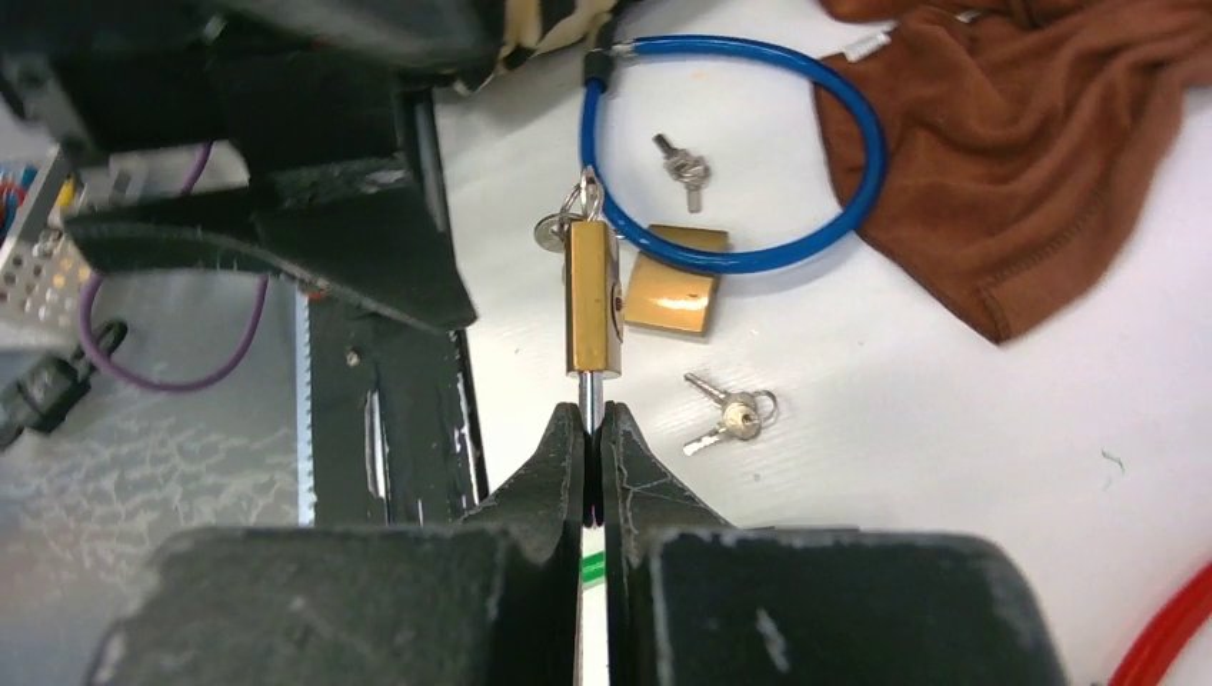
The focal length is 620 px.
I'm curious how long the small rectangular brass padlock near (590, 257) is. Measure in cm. About 3.1cm.
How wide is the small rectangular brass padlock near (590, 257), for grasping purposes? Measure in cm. About 1.1cm.
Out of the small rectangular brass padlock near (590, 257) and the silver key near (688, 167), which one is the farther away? The silver key.
